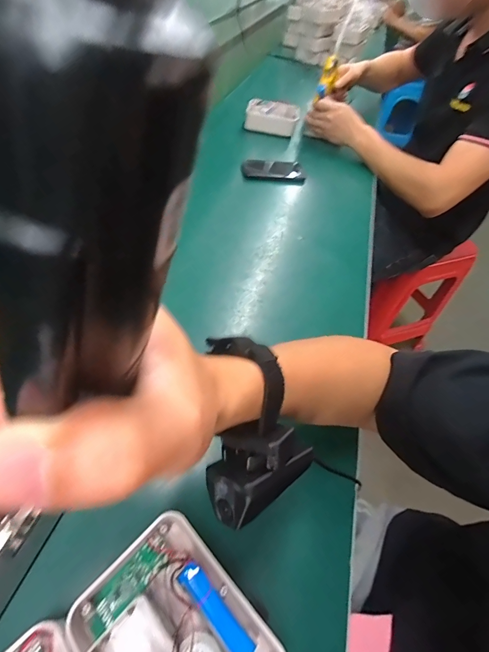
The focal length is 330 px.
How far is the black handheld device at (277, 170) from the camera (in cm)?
69.8
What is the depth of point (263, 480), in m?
0.175
